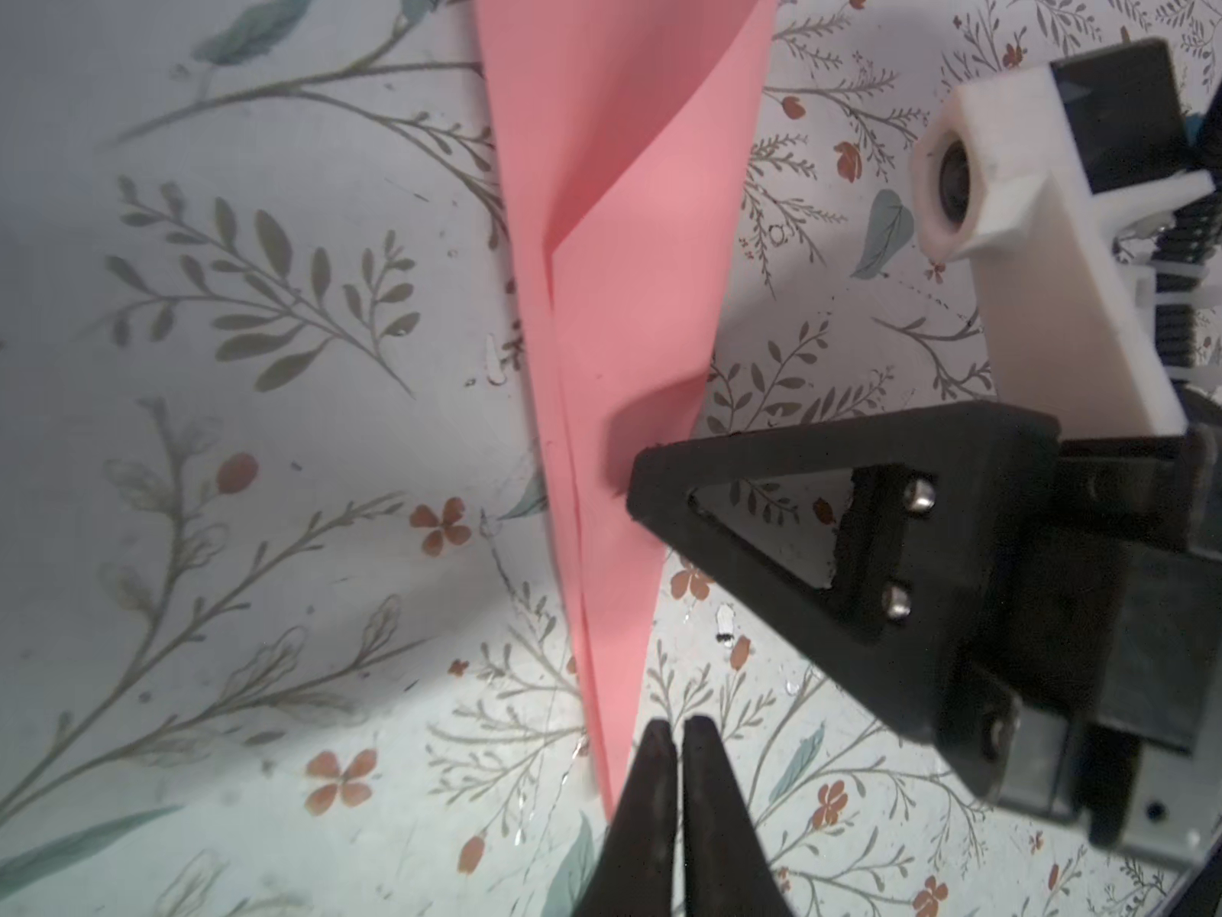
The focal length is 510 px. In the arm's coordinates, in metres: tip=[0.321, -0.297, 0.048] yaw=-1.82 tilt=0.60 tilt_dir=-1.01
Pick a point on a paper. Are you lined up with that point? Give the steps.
Paper: pixel (572, 81)
Going straight down, the gripper lands at: (606, 653)
Error right in the image ≈ -0.008 m
Error up in the image ≈ 0.133 m
Image right, in the arm's axes = (cos(yaw), sin(yaw)) = (cos(-1.82), sin(-1.82)) = (-0.247, -0.969)
Image up, in the arm's axes = (-sin(yaw), cos(yaw)) = (0.969, -0.247)
Move = error right × image right + error up × image up = -0.008 × (-0.247, -0.969) + 0.133 × (0.969, -0.247) = (0.131, -0.025) m
New position = tip + move = (0.321, -0.297) + (0.131, -0.025) = (0.452, -0.322) m
Length of the move = √(0.131² + (-0.025)²) = 0.133 m
Lined up (within 0.02 m)? 0.133 ≥ 0.02, so no
